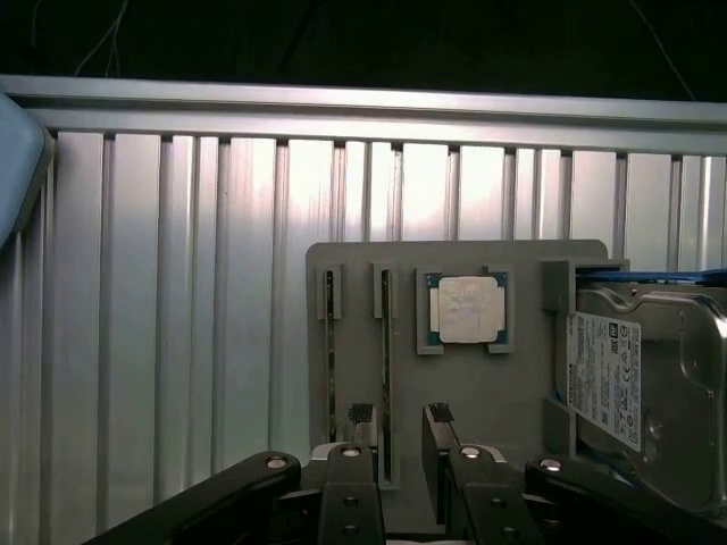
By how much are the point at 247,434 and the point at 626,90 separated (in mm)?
1293

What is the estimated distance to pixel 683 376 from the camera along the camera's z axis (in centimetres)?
18.3

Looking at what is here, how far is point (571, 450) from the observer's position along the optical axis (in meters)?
0.270

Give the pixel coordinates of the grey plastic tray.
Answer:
(517, 376)

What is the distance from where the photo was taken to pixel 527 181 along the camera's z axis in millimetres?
313

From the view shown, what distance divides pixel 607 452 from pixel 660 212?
17.9cm

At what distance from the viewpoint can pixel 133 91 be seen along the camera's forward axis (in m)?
0.305

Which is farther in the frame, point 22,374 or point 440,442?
point 22,374

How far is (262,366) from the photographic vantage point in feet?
1.012

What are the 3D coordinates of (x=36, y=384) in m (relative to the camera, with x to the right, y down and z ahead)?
(-0.226, 0.074, 0.307)

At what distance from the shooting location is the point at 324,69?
1.108m

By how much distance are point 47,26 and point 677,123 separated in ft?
4.747

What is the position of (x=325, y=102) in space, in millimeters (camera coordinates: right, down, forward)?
(-25, -121, 307)

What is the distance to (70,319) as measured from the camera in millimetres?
306

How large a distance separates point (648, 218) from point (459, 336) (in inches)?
6.41

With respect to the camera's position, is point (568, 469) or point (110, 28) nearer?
point (568, 469)

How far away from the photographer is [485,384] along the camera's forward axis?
0.304 meters

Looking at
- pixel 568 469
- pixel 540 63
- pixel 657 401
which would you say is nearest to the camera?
pixel 568 469
